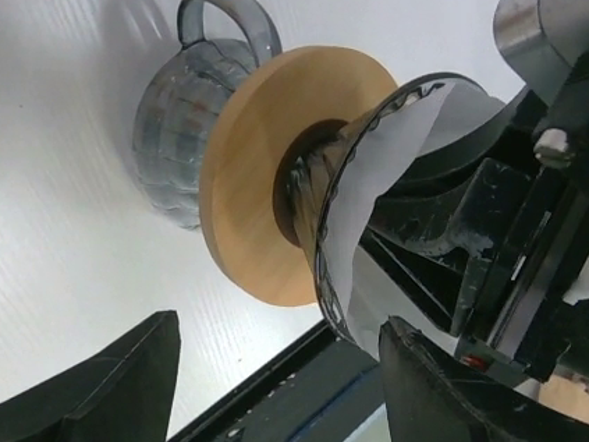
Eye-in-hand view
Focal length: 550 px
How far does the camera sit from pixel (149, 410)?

approx. 0.112 m

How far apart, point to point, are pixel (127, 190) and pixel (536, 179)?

approx. 0.232 m

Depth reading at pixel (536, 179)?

approx. 0.123 m

